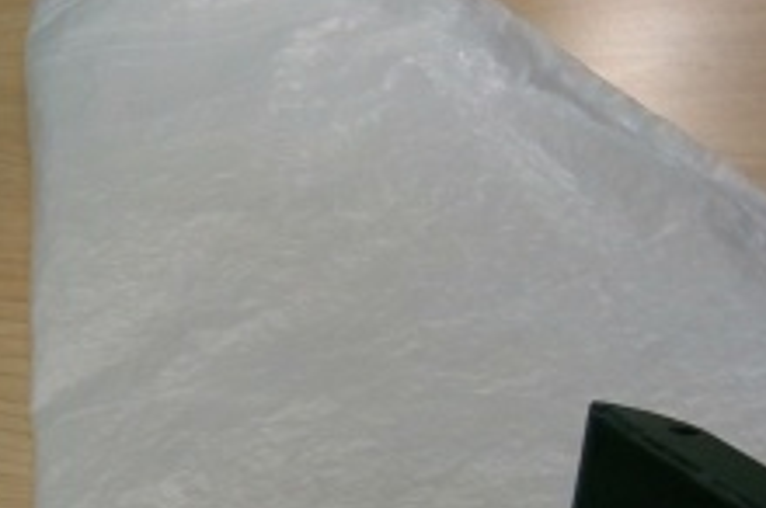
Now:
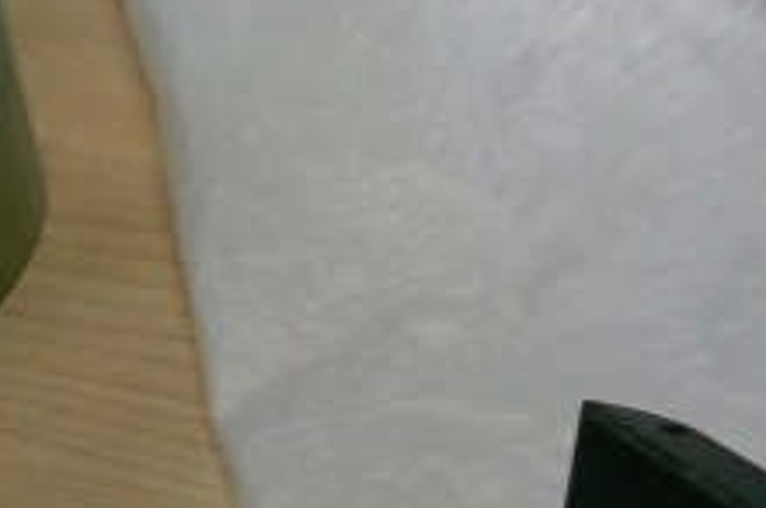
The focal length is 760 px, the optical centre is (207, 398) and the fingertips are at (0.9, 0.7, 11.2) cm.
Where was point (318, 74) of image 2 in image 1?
[163, 151]
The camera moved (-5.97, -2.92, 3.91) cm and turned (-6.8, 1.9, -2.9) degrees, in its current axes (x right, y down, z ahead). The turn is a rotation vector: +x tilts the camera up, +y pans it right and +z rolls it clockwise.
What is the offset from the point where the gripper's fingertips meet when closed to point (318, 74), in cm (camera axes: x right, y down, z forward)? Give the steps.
In image 1: (163, 151)
Lens distortion: small
Without the rotation = (163, 151) rotated by (6.8, -1.9, 2.9) degrees = (150, 43)
Parallax in x = 150 - 318 = -168 px
Pixels from centre = 150 - 207 = -57 px
Depth = (focal length × move right - pixels from centre × move ahead) / parallax = (760 × (-5.97) - (-57) × 3.91) / (-168) = (-4537.2 - (-222.87)) / (-168) = -4314.33 / (-168) = 25.7 cm
Right of the camera = (x - centre x) × depth / focal length = (318 - 207) × 25.7 / 760 = 3.8 cm
Down from the camera = (y - centre y) × depth / focal length = (74 - 398) × 25.7 / 760 = -11.0 cm
From the fingertips = (right, down, depth) - fingertips = (3.8, -11.0, 25.7) - (0.9, 0.7, 11.2) = (2.9, -11.7, 14.5) cm
Between the fingers? no
